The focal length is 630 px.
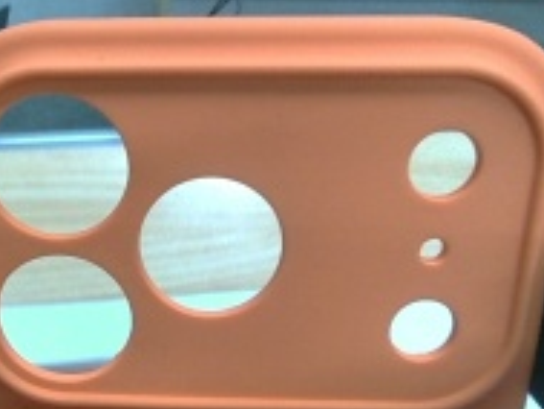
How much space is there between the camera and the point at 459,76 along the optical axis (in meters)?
0.077

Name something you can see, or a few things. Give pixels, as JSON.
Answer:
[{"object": "orange phone case", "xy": [254, 277]}]

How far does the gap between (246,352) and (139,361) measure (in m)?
0.014

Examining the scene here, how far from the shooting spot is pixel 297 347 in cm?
8.4

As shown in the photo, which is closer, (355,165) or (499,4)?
(355,165)

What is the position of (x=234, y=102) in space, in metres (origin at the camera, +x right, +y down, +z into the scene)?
(-0.005, -0.012, 0.075)

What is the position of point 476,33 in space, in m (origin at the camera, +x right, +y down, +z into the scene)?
(0.023, -0.020, 0.077)

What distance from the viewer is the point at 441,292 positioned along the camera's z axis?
85 millimetres

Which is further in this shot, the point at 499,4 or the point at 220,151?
the point at 499,4

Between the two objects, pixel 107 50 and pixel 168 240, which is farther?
pixel 168 240

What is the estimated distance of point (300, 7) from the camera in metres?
1.666

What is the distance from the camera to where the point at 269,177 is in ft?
0.257

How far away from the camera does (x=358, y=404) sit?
0.087 m

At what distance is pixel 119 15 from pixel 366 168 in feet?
5.003

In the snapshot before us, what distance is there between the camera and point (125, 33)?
71 mm

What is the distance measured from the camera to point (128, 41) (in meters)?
0.071

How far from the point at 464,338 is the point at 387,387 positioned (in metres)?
0.012
